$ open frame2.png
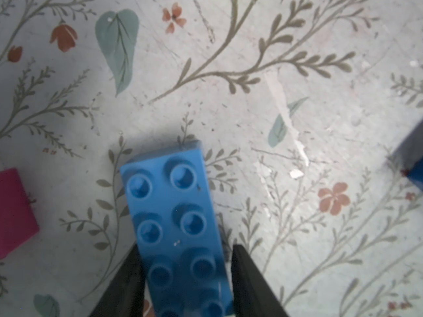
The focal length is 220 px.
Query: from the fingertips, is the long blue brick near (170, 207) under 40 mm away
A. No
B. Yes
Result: B. Yes
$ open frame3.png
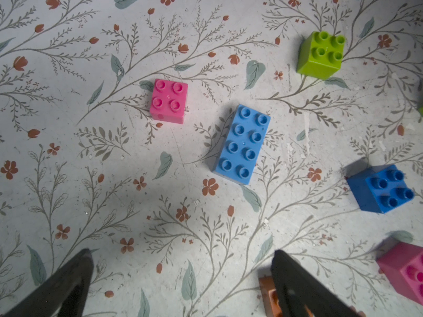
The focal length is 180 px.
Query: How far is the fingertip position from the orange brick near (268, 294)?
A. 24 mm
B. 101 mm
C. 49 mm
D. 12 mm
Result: B. 101 mm
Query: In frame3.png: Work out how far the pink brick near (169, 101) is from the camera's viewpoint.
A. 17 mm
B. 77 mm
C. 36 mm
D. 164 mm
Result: D. 164 mm
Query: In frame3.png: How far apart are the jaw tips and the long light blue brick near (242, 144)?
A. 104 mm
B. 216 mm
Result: A. 104 mm
